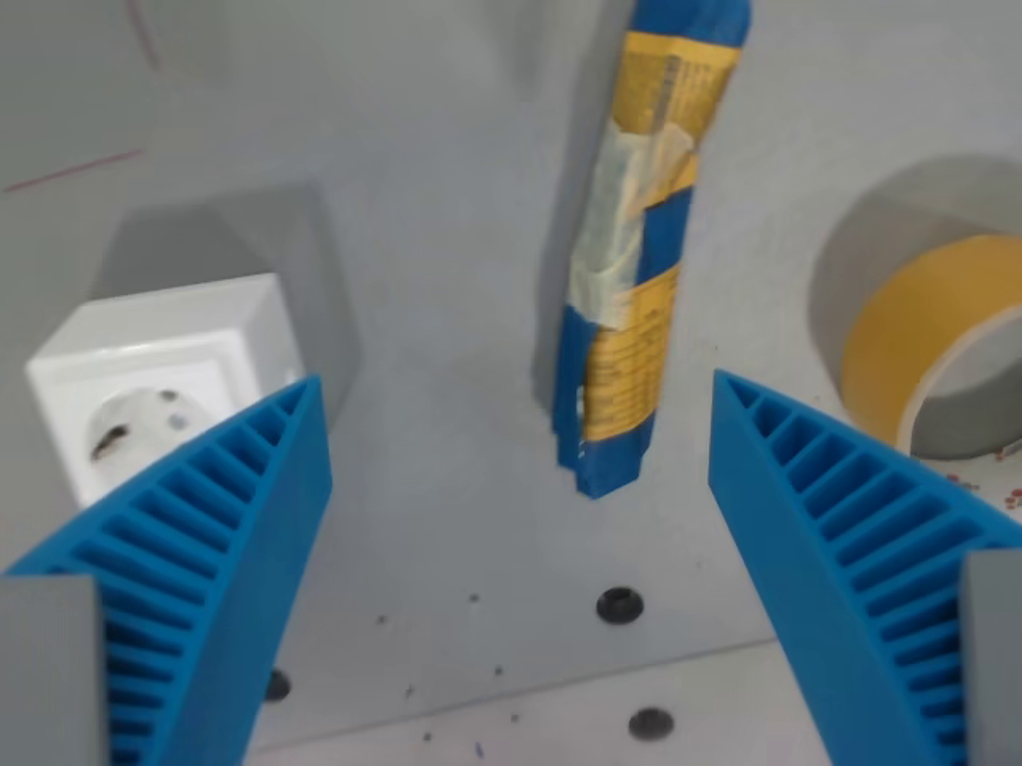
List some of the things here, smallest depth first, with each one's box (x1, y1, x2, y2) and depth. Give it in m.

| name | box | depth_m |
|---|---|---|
| blue and yellow block | [553, 0, 751, 498] | 0.252 |
| white power socket | [26, 274, 303, 507] | 0.274 |
| yellow tape roll | [842, 236, 1022, 453] | 0.286 |

